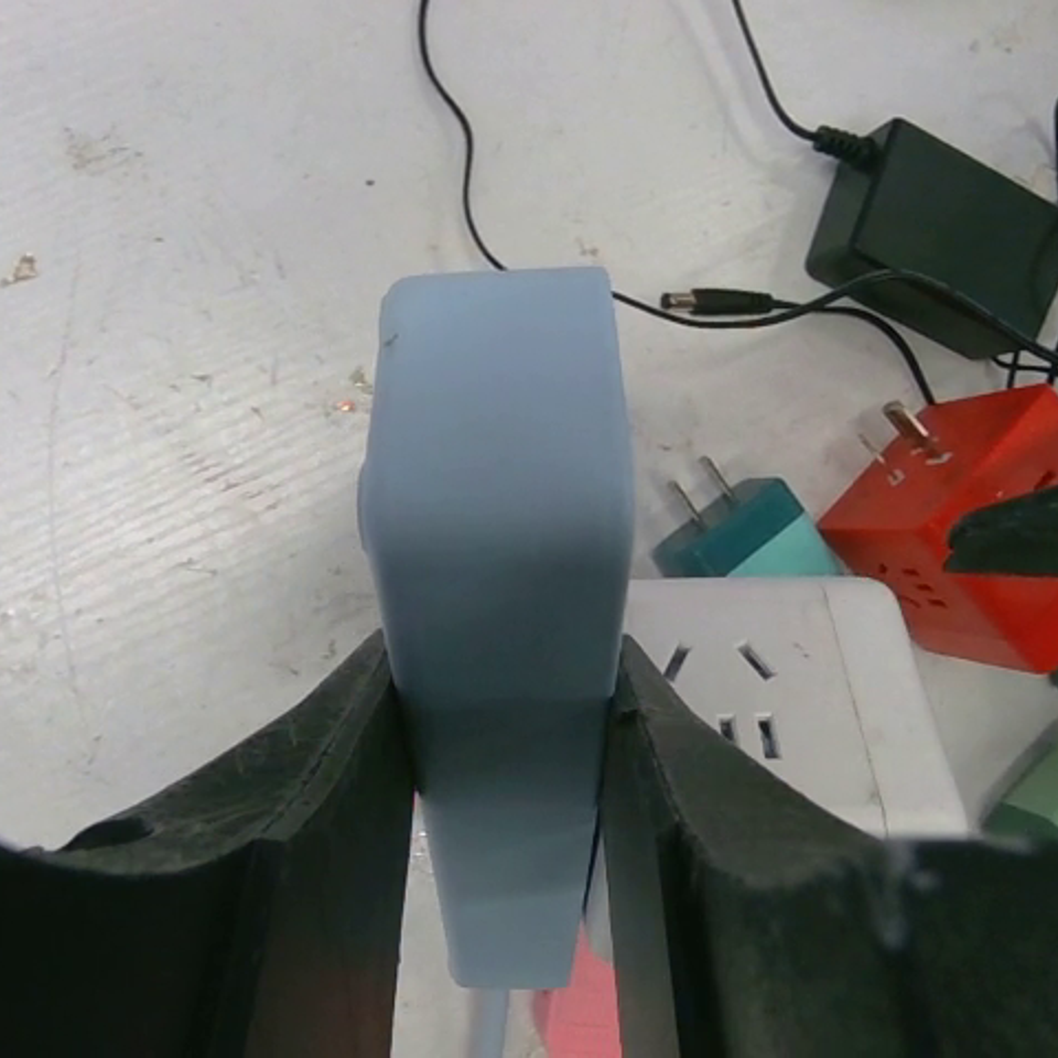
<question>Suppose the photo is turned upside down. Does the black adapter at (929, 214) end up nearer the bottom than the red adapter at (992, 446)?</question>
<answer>yes</answer>
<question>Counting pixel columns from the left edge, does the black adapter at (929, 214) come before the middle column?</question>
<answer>no</answer>
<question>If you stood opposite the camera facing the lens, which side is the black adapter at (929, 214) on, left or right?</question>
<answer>left</answer>
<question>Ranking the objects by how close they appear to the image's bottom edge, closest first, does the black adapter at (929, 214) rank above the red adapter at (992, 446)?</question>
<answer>no</answer>
